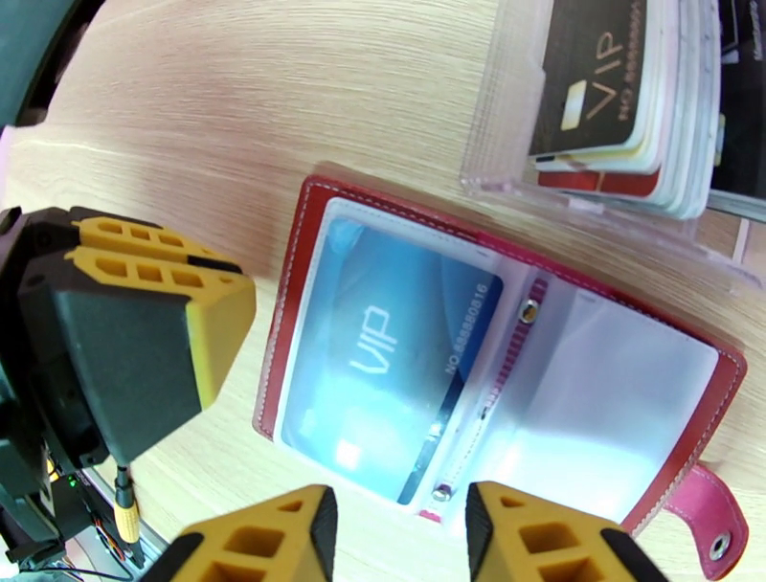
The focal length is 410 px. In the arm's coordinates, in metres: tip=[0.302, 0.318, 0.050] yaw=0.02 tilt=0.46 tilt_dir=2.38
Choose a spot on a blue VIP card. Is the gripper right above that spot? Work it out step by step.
Blue VIP card: pixel (394, 354)
Where the gripper would land: (438, 441)
Error right in the picture ≈ -0.014 m
Error up in the picture ≈ 0.028 m
Picture right, in the arm's axes = (cos(yaw), sin(yaw)) = (cos(0.02), sin(0.02)) = (1.000, 0.020)
Picture up, in the arm's axes = (-sin(yaw), cos(yaw)) = (-0.020, 1.000)
Move = error right × picture right + error up × picture up = -0.014 × (1.000, 0.020) + 0.028 × (-0.020, 1.000) = (-0.015, 0.028) m
Goal = tip + move = (0.302, 0.318) + (-0.015, 0.028) = (0.287, 0.346) m
Length of the move = √((-0.015)² + 0.028²) = 0.032 m
Lined up (within 0.02 m)? 0.032 ≥ 0.02, so no
